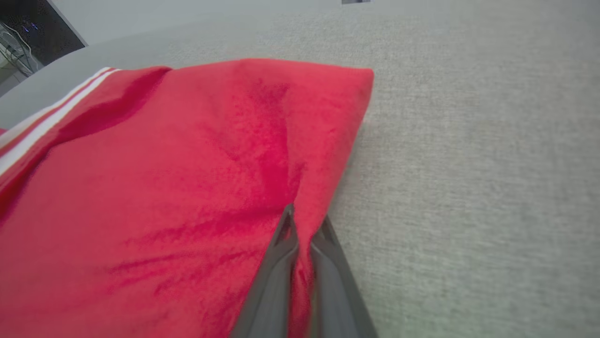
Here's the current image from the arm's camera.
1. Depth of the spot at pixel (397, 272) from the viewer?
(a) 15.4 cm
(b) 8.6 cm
(b)
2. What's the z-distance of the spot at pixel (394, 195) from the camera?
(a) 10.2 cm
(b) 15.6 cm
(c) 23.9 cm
(a)
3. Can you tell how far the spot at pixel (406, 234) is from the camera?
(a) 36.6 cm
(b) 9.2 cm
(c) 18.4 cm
(b)
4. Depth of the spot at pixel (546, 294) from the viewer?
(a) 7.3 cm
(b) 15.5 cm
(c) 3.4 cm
(a)
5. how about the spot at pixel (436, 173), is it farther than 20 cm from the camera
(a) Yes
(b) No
(b)
